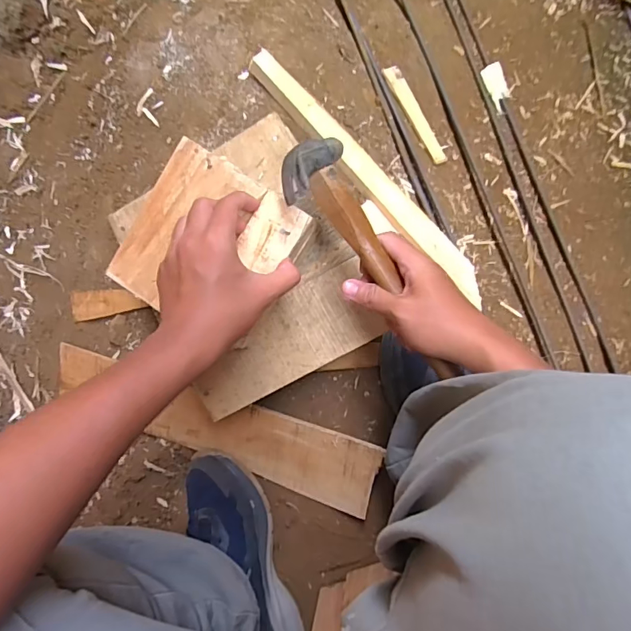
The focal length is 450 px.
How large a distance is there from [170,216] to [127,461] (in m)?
0.400

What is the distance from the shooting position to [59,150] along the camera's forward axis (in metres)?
0.691

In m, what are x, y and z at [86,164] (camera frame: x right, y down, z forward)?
(-0.340, -0.225, 0.669)

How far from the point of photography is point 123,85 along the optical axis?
2.052 ft

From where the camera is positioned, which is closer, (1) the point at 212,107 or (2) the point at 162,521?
(1) the point at 212,107

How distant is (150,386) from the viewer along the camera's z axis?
306 millimetres

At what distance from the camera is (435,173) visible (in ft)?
2.071

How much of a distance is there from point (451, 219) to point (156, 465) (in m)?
0.545

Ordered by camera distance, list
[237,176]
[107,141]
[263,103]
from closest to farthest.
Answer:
1. [237,176]
2. [263,103]
3. [107,141]

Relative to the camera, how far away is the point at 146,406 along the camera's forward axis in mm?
301

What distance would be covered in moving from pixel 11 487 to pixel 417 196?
540 millimetres

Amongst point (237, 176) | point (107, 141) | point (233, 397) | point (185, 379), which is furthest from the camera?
point (107, 141)

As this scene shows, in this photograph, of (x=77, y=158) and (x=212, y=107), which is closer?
(x=212, y=107)

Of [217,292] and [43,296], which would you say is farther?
[43,296]

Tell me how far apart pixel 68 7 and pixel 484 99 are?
63.9cm

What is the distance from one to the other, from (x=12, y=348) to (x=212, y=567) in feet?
1.560

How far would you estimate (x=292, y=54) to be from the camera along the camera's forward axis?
1.967ft

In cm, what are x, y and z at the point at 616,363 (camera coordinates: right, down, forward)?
(40.2, 6.4, 59.9)

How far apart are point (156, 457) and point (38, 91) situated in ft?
1.933

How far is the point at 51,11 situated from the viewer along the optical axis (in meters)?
0.687

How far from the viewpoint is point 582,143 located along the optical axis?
2.096ft

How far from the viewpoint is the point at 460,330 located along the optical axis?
36.0cm

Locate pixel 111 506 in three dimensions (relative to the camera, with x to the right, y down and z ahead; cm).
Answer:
(-29.1, 27.2, 64.0)
